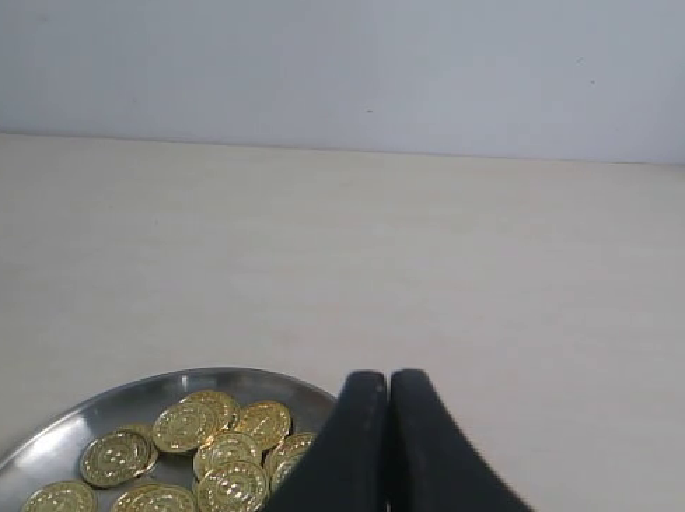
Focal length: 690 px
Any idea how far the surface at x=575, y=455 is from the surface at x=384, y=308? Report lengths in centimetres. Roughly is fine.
Somewhere around 16cm.
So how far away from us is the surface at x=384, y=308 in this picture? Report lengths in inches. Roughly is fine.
19in, roughly.
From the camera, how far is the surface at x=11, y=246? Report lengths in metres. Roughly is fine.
0.56m from the camera.
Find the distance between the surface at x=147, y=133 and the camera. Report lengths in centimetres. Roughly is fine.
The camera is 73cm from the surface at x=147, y=133.
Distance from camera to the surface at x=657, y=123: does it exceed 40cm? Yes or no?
yes
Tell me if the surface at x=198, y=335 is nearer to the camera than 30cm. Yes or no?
no
